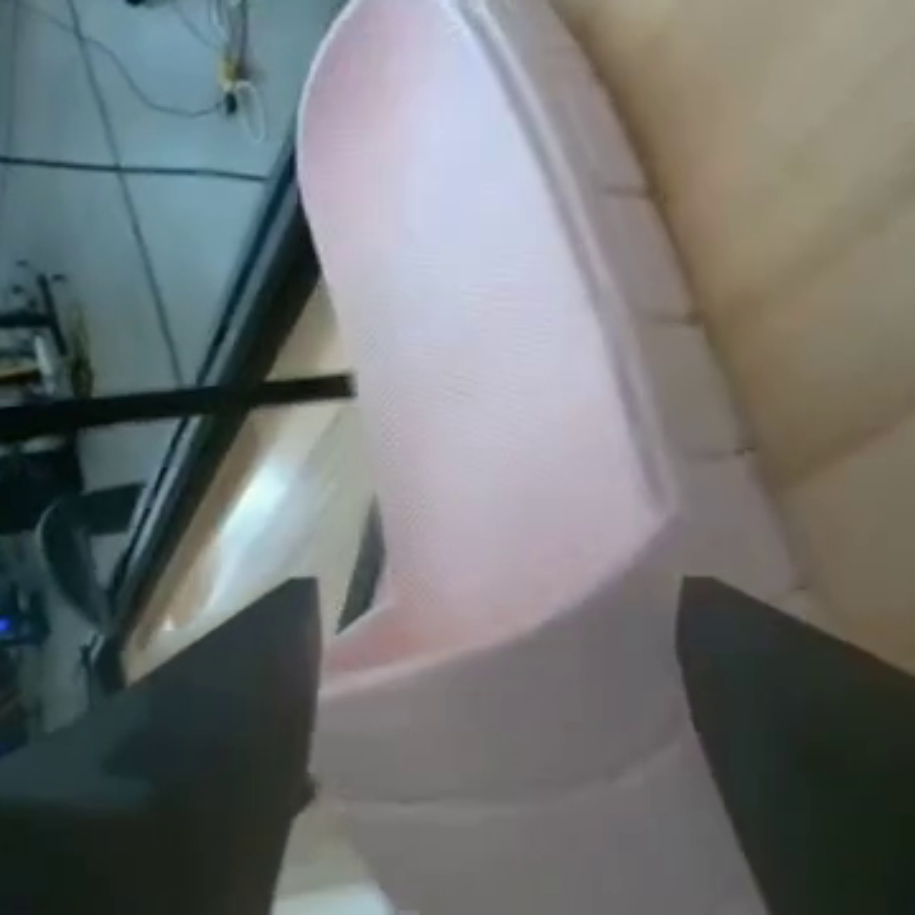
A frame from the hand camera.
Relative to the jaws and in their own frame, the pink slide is 0.00 m right, 0.04 m down and 0.01 m forward.
